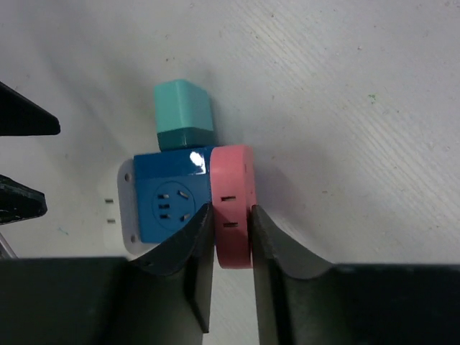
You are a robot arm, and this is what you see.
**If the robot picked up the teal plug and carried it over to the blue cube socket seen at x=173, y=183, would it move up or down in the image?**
down

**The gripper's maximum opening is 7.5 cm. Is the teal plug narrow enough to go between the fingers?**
yes

